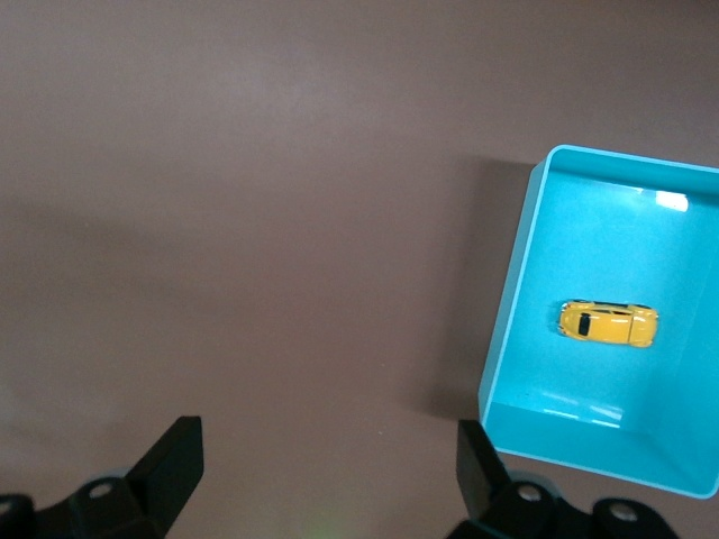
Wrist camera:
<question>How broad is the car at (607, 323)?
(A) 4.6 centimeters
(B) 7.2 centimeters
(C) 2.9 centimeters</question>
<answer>A</answer>
